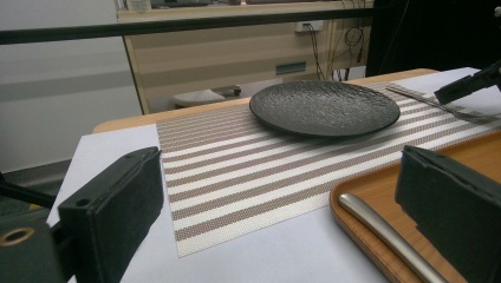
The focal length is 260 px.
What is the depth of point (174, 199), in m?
0.232
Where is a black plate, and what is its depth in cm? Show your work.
Position in the image: (331, 109)
Edges: (251, 109), (398, 109)
Apparent size = 398 − 251 = 147 px
Actual size ≈ 19.7 cm
Depth = focal length × actual size / apparent size = 260 × 19.7 / 147 = 34.8 cm
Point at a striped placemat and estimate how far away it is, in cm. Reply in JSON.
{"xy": [253, 175], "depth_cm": 26.1}
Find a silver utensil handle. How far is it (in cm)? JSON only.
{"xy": [352, 203], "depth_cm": 20.9}
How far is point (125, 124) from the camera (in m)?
0.427
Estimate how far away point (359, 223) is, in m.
0.197
